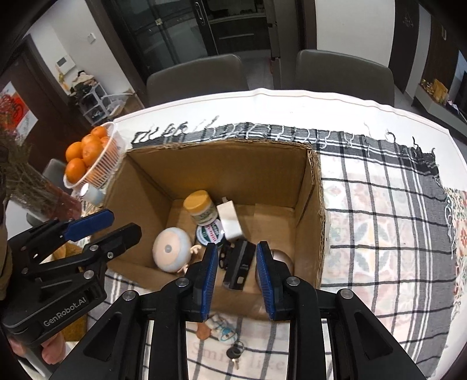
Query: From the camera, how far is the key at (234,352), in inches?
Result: 7.7 inches
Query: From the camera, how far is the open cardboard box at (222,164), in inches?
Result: 7.9 inches
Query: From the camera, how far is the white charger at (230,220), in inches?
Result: 9.5 inches
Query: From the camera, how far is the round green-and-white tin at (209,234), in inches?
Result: 10.5 inches
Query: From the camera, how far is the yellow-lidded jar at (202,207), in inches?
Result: 9.8 inches
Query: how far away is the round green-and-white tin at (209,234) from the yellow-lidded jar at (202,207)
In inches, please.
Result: 1.8 inches
